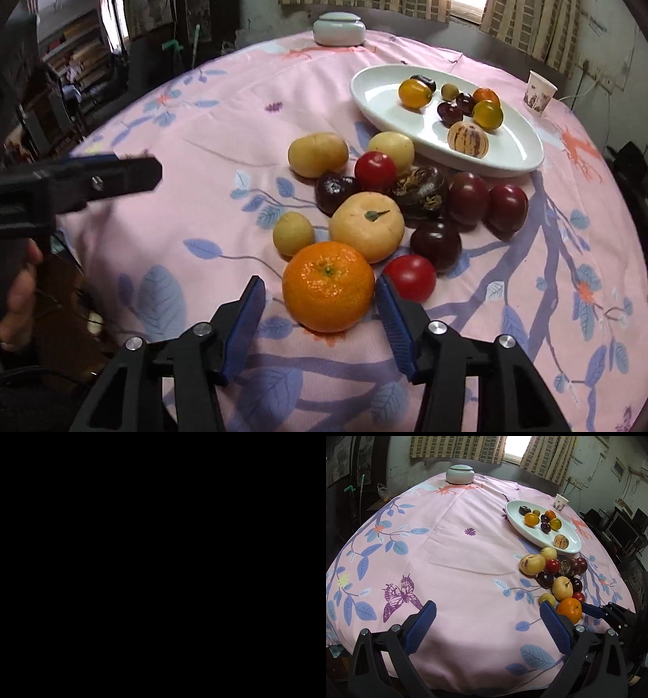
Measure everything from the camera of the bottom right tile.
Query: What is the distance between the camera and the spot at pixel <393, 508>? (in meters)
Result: Estimated at 0.260 m.
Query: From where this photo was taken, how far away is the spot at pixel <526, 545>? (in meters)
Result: Roughly 0.282 m.
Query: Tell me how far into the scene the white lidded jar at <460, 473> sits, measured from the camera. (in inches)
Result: 18.0 in from the camera.
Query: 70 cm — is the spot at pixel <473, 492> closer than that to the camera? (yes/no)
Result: yes
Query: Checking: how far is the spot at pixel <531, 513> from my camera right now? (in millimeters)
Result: 319 mm or so.
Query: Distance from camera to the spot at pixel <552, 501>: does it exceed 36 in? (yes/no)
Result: no
